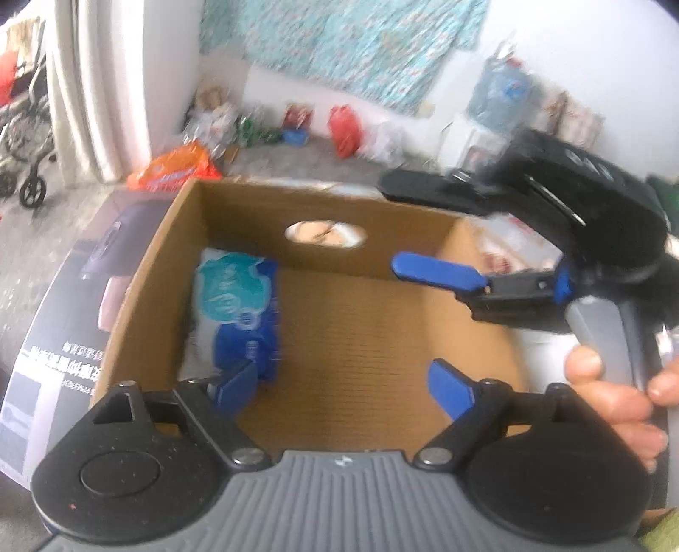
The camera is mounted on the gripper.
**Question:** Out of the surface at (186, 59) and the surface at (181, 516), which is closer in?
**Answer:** The surface at (181, 516).

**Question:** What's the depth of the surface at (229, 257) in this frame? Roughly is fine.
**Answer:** 0.30m.

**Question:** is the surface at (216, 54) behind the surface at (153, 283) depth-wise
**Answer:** Yep.

